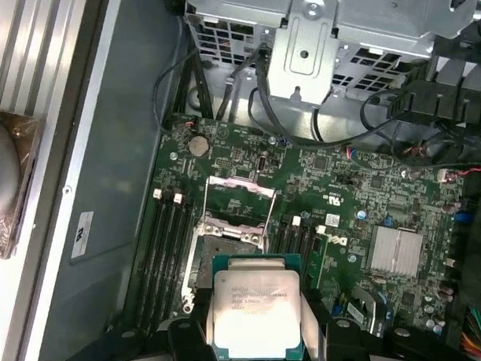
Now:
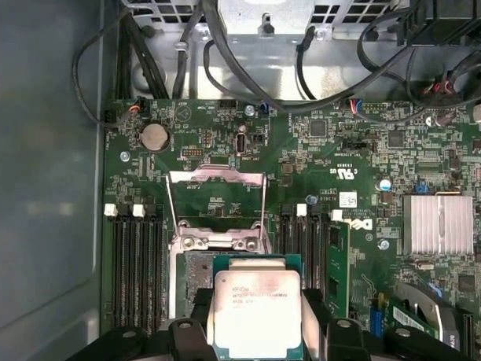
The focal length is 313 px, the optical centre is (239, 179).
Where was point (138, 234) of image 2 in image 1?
[173, 216]
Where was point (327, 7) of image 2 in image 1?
[344, 77]
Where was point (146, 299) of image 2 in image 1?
[169, 264]
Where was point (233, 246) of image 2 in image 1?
[241, 238]
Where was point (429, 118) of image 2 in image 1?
[404, 171]
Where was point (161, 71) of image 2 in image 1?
[211, 96]
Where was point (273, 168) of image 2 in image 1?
[281, 186]
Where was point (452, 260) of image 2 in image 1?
[400, 280]
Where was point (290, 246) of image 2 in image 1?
[283, 246]
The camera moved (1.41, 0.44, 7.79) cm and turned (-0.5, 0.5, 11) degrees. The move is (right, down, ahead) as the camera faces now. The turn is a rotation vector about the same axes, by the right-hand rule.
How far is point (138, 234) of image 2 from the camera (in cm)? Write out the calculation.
In image 1: (173, 216)
Lens distortion: small
Without the rotation = (173, 216) rotated by (0.5, -0.5, -11) degrees = (178, 225)
Shift in x = 178 - 138 = 40 px
Pixels from centre = 178 - 239 = -61 px
Depth = (focal length * move right - pixels from centre * move ahead) / shift = (313 * 1.41 - (-61) * 7.79) / 40 = (441.33 - (-475.19)) / 40 = 916.52 / 40 = 22.9 cm
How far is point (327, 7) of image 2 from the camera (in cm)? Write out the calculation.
In image 1: (344, 77)
Lens distortion: small
Without the rotation = (344, 77) rotated by (0.5, -0.5, -11) degrees = (320, 56)
Shift in y = 56 - 7 = 49 px
Pixels from centre = 56 - 179 = -123 px
Depth = (focal length * move down - pixels from centre * move ahead) / shift = (313 * 0.44 - (-123) * 7.79) / 49 = (137.72 - (-958.17)) / 49 = 1095.89 / 49 = 22.4 cm
